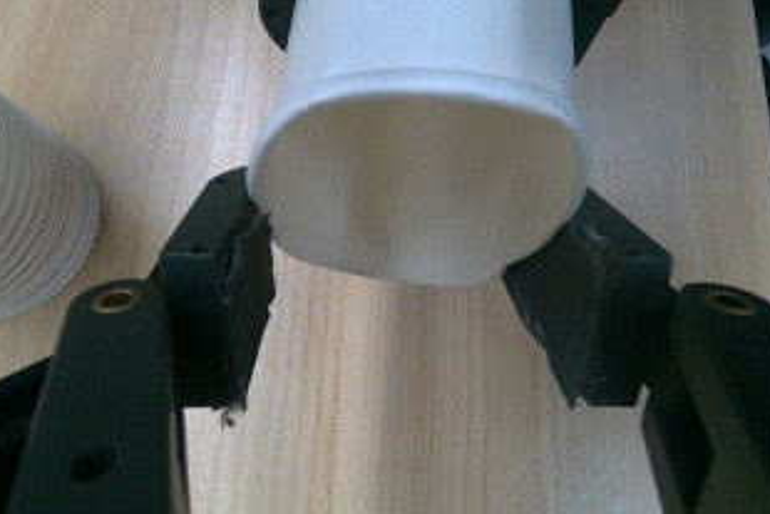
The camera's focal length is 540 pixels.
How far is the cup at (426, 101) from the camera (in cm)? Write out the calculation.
Actual size: about 4.0 cm
Edge pixels: (279, 101), (572, 101)
Apparent size = 572 - 279 = 293 px
Depth = focal length * actual size / apparent size = 540 * 4.0 / 293 = 7.4 cm
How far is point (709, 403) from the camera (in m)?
0.061
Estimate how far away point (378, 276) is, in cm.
10.2
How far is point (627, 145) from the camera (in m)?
0.202
